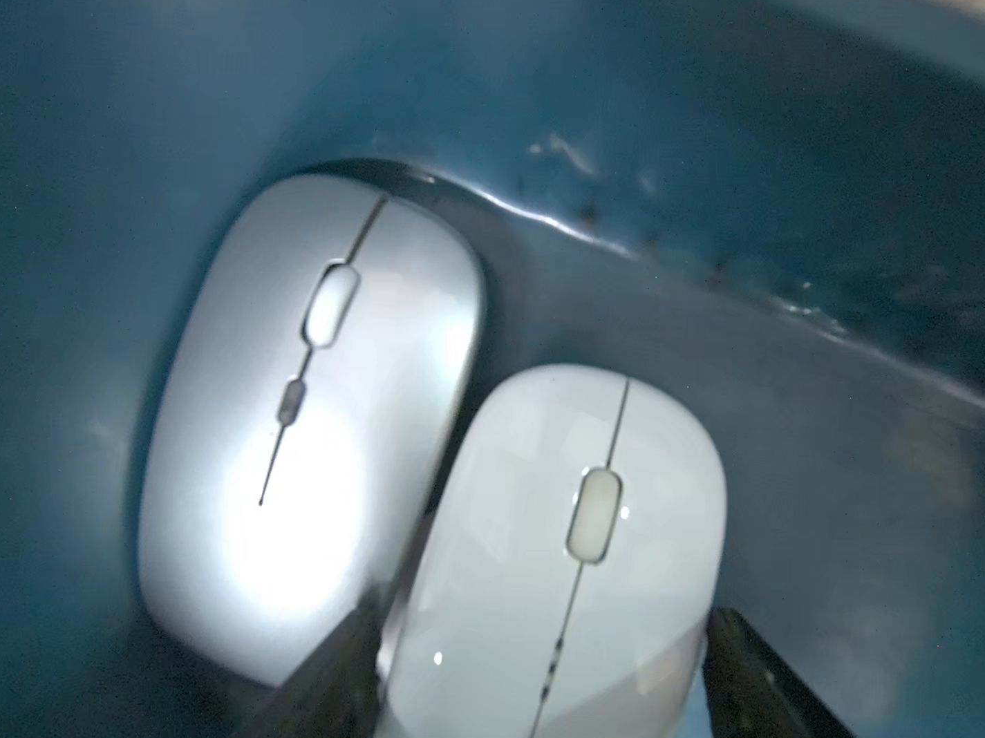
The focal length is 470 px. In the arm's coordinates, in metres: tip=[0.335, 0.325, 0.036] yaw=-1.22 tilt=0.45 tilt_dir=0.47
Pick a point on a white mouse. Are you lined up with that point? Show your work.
White mouse: pixel (554, 573)
Spot straight below the gripper: (545, 640)
Gap right in the picture ≈ 0.002 m
Gap up in the picture ≈ 0.017 m
Picture right, in the arm's axes = (cos(yaw), sin(yaw)) = (cos(-1.22), sin(-1.22)) = (0.344, -0.939)
Picture up, in the arm's axes = (-sin(yaw), cos(yaw)) = (0.939, 0.344)
Move = gap right * picture right + gap up * picture up = 0.002 * (0.344, -0.939) + 0.017 * (0.939, 0.344) = (0.017, 0.004) m
Goal = tip + move = (0.335, 0.325) + (0.017, 0.004) = (0.352, 0.329) m
Distance to move = sqrt(0.017^2 + 0.004^2) = 0.017 m
Lined up (within 0.02 m)? 0.017 < 0.02, so yes
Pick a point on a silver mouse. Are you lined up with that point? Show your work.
Silver mouse: pixel (317, 409)
Spot straight below the gripper: (545, 640)
Gap right in the picture ≈ -0.045 m
Gap up in the picture ≈ 0.044 m
Picture right, in the arm's axes = (cos(yaw), sin(yaw)) = (cos(-1.22), sin(-1.22)) = (0.344, -0.939)
Picture up, in the arm's axes = (-sin(yaw), cos(yaw)) = (0.939, 0.344)
Move = gap right * picture right + gap up * picture up = -0.045 * (0.344, -0.939) + 0.044 * (0.939, 0.344) = (0.026, 0.057) m
Goal = tip + move = (0.335, 0.325) + (0.026, 0.057) = (0.361, 0.382) m
Distance to move = sqrt(0.026^2 + 0.057^2) = 0.063 m
Lined up (within 0.02 m)? 0.063 >= 0.02, so no
